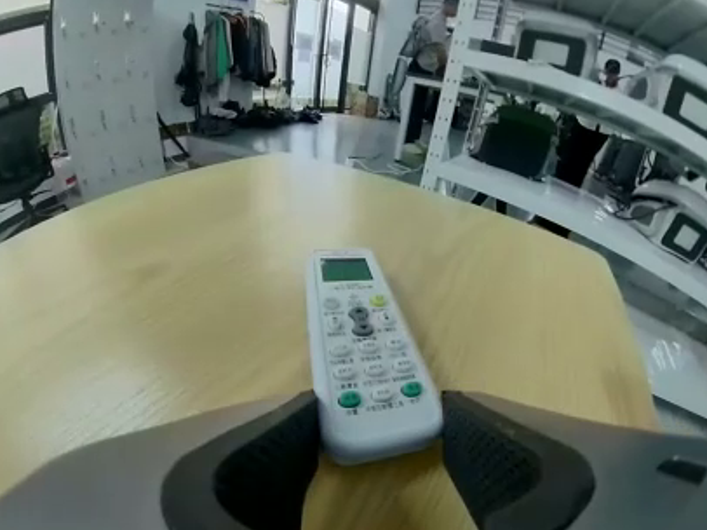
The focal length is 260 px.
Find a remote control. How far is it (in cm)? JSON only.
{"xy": [364, 340], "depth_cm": 10.7}
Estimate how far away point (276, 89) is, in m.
3.460
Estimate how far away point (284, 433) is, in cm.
6.9
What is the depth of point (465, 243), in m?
0.259
